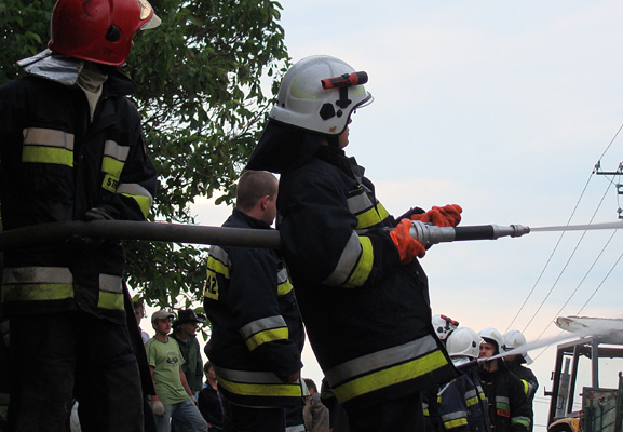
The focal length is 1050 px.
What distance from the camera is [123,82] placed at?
14.4 feet

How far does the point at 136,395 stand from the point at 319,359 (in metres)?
0.75

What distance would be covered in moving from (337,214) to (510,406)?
7.02 metres

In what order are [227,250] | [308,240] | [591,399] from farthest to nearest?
1. [591,399]
2. [227,250]
3. [308,240]

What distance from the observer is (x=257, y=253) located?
5.59m

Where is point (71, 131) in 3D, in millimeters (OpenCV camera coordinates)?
(-936, -331, 4130)

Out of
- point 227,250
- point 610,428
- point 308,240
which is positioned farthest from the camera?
point 610,428

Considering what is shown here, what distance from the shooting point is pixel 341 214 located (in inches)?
151

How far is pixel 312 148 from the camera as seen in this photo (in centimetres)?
406

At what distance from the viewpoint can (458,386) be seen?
9.07 m

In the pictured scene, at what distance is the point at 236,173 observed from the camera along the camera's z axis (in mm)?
13293

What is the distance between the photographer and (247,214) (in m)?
5.92

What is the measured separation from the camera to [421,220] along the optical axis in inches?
161

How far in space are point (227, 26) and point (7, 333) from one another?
31.8 ft

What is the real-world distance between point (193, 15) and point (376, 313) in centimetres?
985

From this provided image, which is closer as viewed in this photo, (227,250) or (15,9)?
(227,250)

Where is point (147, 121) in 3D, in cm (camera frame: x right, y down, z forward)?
(-204, -117, 1312)

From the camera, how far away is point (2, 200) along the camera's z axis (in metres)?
4.16

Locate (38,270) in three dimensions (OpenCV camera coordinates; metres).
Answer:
(-1.03, 0.21, 3.98)

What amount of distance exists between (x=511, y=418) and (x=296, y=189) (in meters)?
6.99

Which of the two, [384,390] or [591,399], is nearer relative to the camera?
[384,390]

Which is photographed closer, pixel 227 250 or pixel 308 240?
pixel 308 240

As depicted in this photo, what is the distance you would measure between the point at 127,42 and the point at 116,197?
0.64 metres
